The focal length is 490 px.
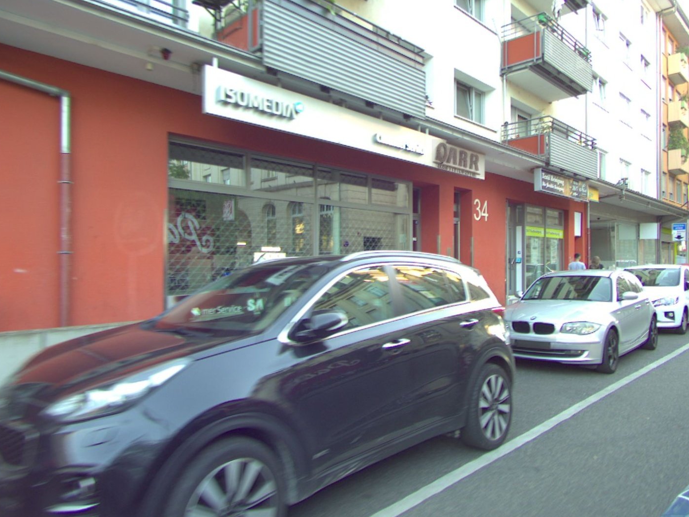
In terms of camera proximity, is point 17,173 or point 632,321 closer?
point 17,173

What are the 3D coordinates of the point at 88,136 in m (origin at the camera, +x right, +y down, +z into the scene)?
(-3.41, -1.56, 6.21)

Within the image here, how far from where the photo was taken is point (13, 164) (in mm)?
5577

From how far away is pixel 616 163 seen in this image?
77.3ft

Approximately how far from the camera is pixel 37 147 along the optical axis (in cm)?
577

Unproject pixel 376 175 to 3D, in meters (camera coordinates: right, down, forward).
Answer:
(0.68, -1.74, 10.79)

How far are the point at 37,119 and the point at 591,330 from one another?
777 cm

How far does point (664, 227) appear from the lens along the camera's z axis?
96.3 ft

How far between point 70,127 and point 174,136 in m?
1.58

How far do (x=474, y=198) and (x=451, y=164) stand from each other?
3.43 m

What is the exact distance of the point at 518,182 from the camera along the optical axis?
1571 cm

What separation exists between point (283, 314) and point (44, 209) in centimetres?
360

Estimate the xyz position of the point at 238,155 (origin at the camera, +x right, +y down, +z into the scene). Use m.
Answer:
(-1.99, -1.84, 8.96)

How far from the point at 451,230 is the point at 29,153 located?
32.0 ft

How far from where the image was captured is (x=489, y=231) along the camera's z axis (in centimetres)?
1436

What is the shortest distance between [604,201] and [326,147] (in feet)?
56.2

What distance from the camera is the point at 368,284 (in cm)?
387

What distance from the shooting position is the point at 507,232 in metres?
15.1

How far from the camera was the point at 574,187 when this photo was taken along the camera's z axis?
15780mm

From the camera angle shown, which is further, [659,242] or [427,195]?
[659,242]

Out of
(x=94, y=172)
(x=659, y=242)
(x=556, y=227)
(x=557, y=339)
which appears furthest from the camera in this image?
(x=659, y=242)

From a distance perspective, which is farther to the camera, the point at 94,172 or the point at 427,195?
the point at 427,195

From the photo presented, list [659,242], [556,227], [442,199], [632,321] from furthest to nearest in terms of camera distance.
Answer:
[659,242] > [556,227] > [442,199] > [632,321]
